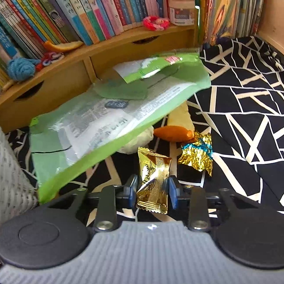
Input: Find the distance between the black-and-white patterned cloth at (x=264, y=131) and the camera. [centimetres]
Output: Approximately 20.2 centimetres.
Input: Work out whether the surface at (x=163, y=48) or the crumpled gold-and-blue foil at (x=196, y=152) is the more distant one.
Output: the surface at (x=163, y=48)
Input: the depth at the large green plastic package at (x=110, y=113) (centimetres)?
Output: Maybe 22.5 centimetres.
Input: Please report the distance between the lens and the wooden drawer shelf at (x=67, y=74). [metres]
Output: Roughly 0.246 metres.
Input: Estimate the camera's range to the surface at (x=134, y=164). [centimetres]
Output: Looks like 20.3 centimetres.
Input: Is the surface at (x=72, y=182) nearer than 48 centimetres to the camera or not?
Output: yes
